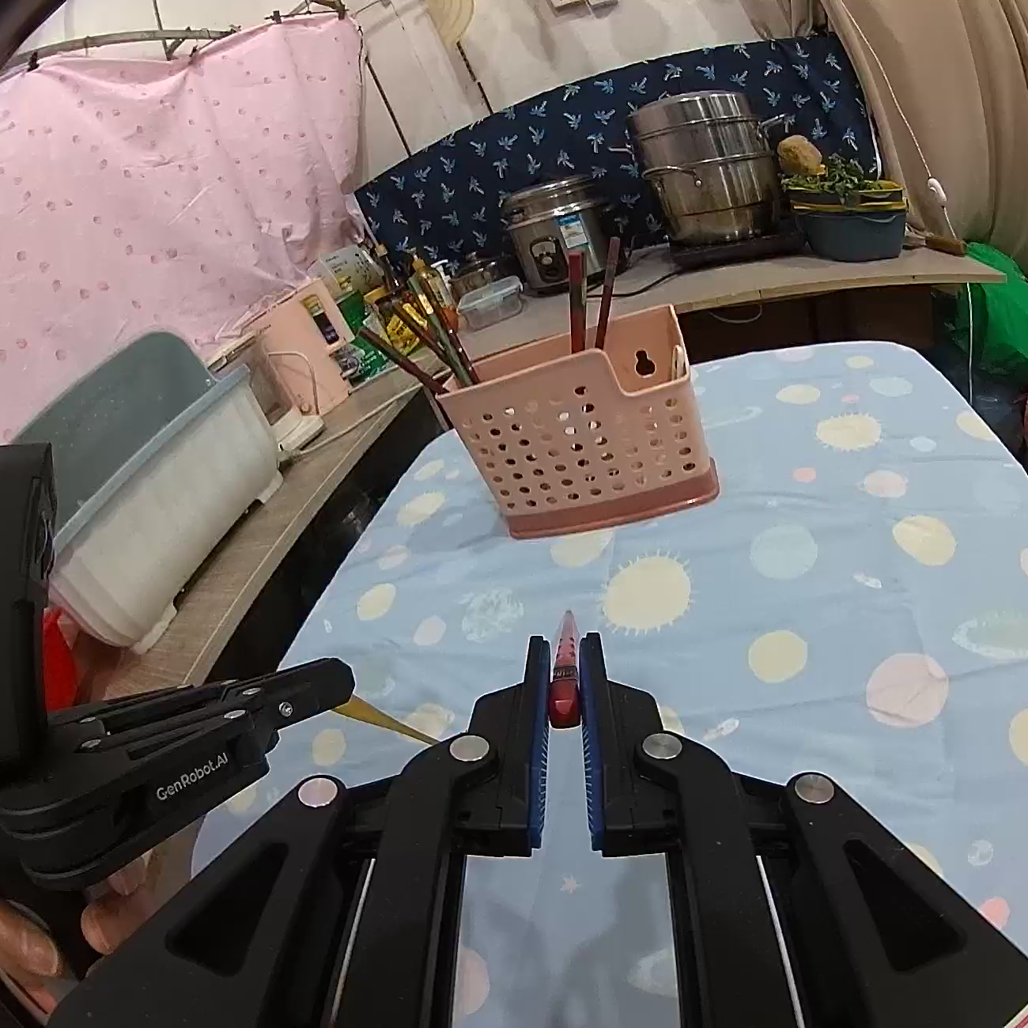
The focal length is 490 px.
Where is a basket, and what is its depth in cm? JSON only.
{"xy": [583, 440], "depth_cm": 35.8}
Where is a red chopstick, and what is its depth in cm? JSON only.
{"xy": [613, 247], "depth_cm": 32.5}
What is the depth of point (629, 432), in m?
0.35
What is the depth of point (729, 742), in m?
0.23
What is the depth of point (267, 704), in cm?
13.3
